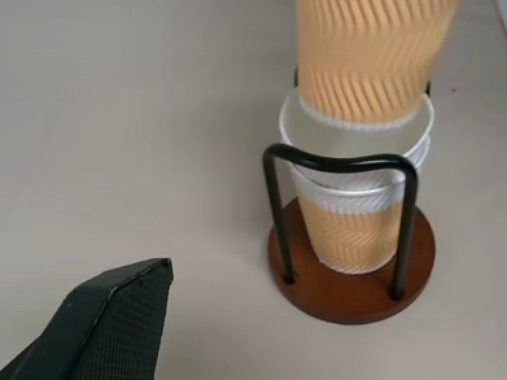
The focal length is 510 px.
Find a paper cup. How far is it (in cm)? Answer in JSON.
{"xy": [376, 0], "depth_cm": 16.5}
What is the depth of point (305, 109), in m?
0.230
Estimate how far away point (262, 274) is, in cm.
31.6
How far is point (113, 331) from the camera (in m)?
0.075
